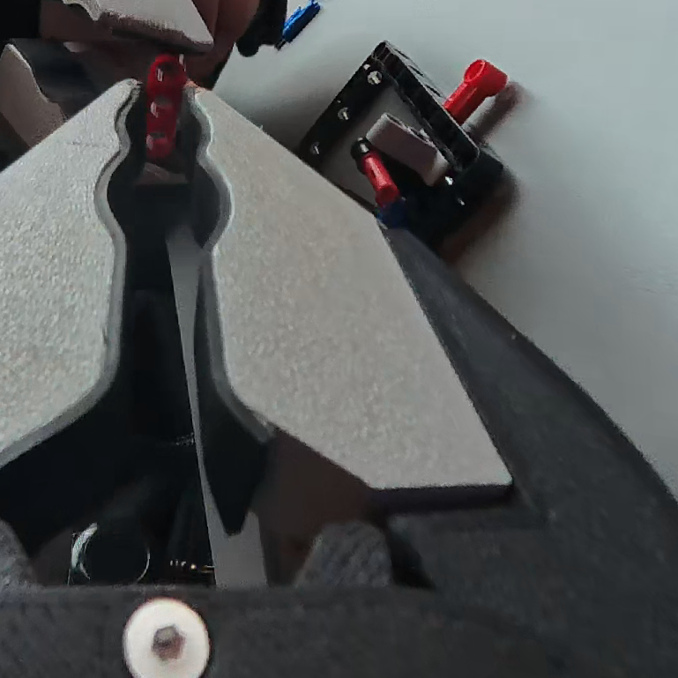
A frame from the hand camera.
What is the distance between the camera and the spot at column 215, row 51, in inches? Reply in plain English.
The range from the camera to the spot at column 215, row 51 is 9.6in.
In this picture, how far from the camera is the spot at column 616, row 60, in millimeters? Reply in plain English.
The range from the camera to the spot at column 616, row 60 is 169mm.
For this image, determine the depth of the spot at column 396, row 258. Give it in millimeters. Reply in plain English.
The spot at column 396, row 258 is at a depth of 95mm.
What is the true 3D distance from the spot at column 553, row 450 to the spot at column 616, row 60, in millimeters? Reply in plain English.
The distance from the spot at column 553, row 450 to the spot at column 616, row 60 is 123mm.
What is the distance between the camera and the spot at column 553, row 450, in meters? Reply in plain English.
Measured from the camera, the spot at column 553, row 450 is 0.079m away.
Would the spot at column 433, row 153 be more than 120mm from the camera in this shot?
yes
